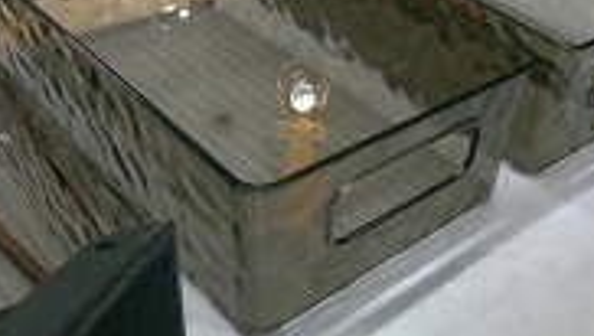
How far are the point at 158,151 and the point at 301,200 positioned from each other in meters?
0.061

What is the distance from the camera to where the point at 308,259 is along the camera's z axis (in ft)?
0.860

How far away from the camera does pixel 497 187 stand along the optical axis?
351 mm

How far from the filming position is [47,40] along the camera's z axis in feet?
1.035

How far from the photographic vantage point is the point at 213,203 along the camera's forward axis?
245 millimetres

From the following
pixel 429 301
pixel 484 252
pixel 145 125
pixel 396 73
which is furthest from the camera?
pixel 396 73

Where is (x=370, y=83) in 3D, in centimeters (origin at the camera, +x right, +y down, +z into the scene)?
(4.2, -4.7, 39.6)

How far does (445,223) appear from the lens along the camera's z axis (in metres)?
0.323

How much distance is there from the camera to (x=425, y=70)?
35.5 centimetres

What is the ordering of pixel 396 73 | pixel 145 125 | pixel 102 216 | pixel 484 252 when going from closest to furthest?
pixel 102 216
pixel 145 125
pixel 484 252
pixel 396 73

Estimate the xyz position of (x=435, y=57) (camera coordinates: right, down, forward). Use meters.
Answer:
(0.069, -0.054, 0.346)

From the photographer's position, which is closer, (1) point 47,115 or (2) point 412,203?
(1) point 47,115

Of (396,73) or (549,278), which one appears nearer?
(549,278)

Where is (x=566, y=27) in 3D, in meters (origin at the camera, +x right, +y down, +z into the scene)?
(0.186, -0.097, 0.475)

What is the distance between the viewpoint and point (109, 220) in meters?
0.238

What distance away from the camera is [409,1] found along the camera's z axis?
34.7 centimetres

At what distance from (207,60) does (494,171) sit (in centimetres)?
19.1

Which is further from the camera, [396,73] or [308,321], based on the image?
[396,73]

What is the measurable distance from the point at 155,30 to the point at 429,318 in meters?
0.269

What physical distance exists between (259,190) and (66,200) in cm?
8.4

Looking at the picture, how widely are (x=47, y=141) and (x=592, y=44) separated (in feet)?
0.772

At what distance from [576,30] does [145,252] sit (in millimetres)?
444

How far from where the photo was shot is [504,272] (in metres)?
0.304
